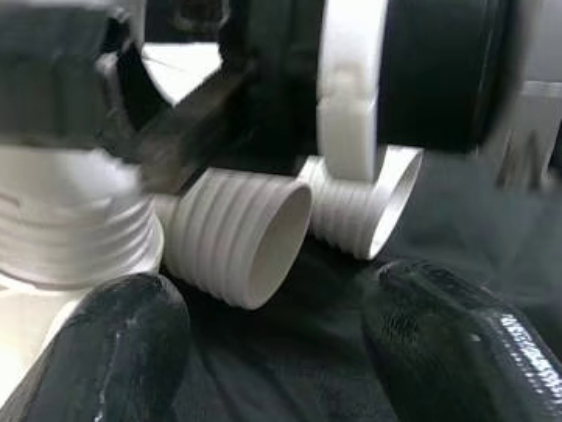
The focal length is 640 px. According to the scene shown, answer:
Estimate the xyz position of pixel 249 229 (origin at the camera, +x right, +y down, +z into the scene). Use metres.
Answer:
(-0.011, 0.006, 0.213)

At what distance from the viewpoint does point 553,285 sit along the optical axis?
31.0 cm

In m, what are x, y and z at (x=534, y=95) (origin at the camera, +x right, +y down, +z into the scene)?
(0.042, -0.019, 0.111)

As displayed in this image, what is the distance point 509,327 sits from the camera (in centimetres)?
7.3

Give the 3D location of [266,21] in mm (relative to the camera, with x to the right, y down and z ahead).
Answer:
(-3, -34, 116)

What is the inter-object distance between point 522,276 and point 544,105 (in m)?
0.22

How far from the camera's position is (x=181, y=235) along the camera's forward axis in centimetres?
21.7

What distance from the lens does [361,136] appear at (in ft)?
0.38

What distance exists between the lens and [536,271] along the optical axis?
1.047 feet

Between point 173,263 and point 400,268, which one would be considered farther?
point 173,263

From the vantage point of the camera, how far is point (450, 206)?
14.06 inches

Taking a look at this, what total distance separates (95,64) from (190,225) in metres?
0.12

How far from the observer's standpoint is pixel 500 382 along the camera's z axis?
0.215ft

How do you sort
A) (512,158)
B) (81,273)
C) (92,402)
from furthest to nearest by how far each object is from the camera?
(81,273) > (512,158) > (92,402)

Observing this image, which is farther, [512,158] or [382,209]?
[382,209]

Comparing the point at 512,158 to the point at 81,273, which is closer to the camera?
the point at 512,158

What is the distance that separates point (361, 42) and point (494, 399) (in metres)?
0.06

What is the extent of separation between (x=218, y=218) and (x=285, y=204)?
23mm

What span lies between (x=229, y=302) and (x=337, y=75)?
131 millimetres

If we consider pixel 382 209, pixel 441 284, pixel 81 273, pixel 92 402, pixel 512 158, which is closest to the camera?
pixel 92 402

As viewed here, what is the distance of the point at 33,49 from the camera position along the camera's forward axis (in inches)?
3.93

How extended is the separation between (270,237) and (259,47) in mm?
108

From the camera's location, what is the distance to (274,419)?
19.2 cm
